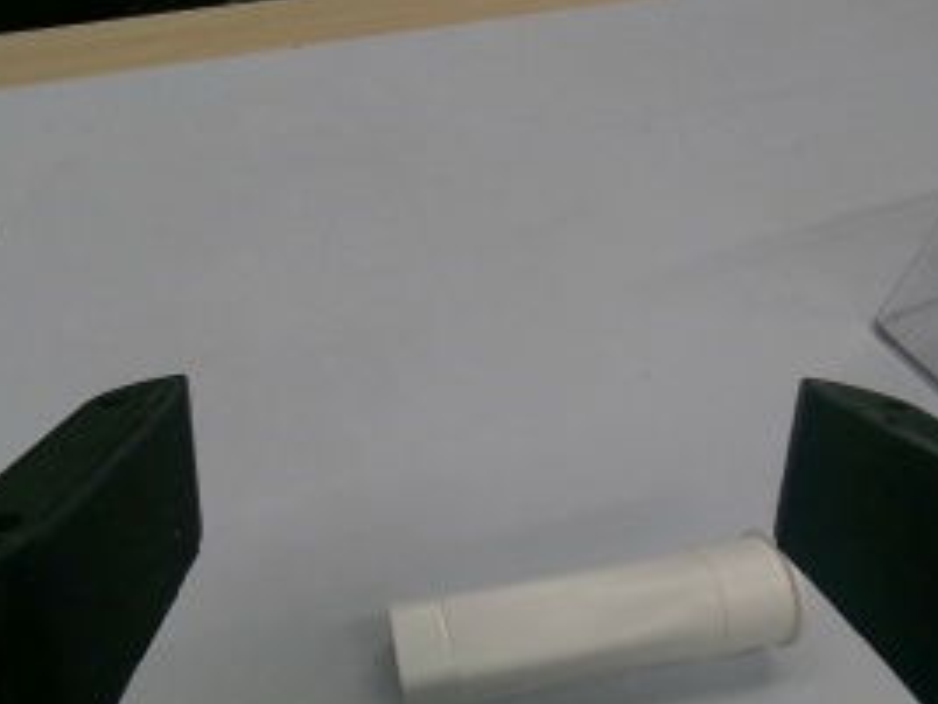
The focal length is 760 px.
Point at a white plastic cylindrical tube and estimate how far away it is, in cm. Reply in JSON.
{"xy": [694, 604], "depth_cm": 16.3}
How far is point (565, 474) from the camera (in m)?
0.211
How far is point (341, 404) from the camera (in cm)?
22.2
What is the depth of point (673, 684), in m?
0.176
